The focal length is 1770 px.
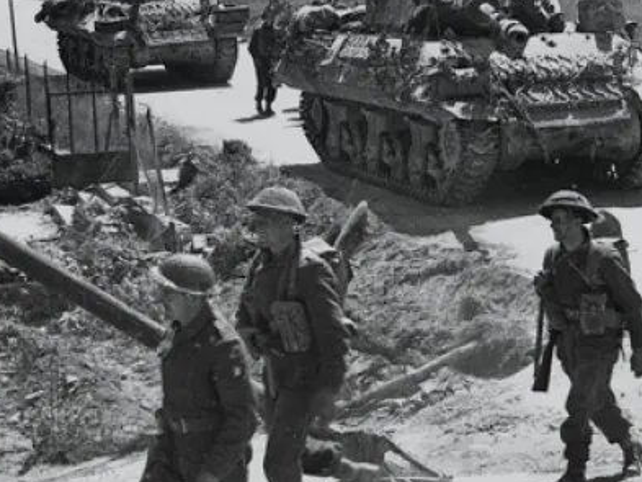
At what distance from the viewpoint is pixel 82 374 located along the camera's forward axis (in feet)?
44.3

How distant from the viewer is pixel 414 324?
535 inches

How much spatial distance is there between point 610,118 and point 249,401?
410 inches

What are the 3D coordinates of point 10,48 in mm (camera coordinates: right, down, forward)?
(-6683, -4157, 38390)

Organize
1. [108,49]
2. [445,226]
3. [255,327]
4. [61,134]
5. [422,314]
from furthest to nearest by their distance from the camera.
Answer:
[108,49], [61,134], [445,226], [422,314], [255,327]

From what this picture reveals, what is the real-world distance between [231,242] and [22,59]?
20.4 metres

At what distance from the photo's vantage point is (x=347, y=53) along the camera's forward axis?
64.3ft

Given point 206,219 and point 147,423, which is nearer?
point 147,423

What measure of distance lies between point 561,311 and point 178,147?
14.6 m

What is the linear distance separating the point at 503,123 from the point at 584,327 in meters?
8.25

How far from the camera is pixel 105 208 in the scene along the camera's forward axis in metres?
19.2

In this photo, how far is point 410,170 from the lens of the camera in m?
18.3

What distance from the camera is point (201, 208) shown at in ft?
61.7

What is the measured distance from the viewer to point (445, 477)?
911cm

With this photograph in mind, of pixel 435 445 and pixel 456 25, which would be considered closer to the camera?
pixel 435 445

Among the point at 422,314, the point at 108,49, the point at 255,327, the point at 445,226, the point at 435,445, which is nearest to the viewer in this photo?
the point at 255,327

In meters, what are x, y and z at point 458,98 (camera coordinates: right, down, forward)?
(1.31, -1.36, 16.90)

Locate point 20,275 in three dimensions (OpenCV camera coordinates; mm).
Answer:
(-2742, 311, 16319)

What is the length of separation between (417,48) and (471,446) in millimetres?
7984

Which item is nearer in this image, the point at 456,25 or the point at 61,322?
the point at 61,322

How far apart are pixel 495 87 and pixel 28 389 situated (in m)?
5.78

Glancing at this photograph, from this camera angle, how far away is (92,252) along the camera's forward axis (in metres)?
16.7

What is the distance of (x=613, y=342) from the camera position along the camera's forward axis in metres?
8.63
